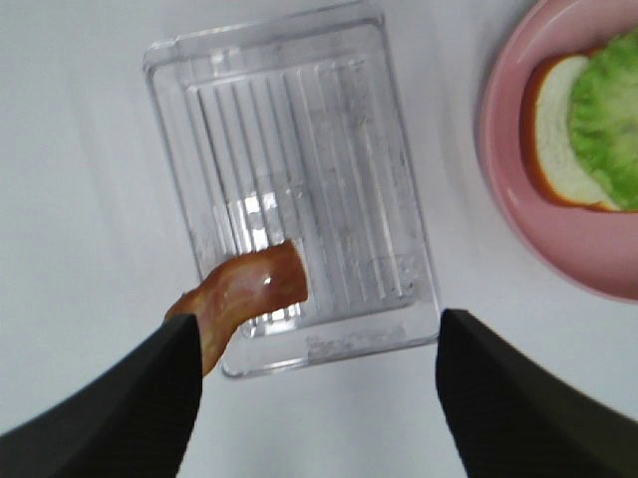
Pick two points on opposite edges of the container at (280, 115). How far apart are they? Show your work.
True size ~ 21.3 cm
Edges: (259, 22), (325, 361)
Size in the image = sqrt((325 - 259)**2 + (361 - 22)**2) = 345 px
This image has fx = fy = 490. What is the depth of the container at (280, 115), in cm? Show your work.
Depth = focal length * true size / size in the image = 490 * 21.3 / 345 = 30.3 cm
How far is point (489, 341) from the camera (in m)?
0.100
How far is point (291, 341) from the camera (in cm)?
33.0
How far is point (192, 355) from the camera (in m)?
0.111
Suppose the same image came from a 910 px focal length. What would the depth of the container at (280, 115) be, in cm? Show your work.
Depth = focal length * true size / size in the image = 910 * 21.3 / 345 = 56.2 cm
